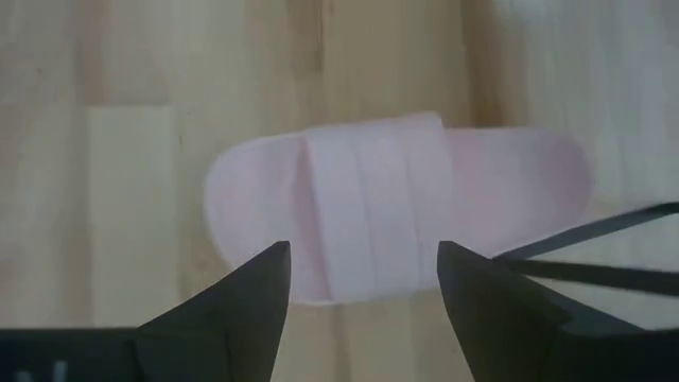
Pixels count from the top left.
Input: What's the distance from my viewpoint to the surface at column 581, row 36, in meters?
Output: 0.282 meters.
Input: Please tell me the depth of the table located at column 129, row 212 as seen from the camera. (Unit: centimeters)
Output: 18.5 centimeters.
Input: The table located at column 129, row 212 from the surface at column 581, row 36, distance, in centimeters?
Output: 35.9 centimeters.
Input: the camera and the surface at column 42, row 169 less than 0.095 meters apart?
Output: No.
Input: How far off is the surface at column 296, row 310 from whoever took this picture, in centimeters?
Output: 20.4 centimeters.
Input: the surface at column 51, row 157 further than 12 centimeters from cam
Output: Yes.
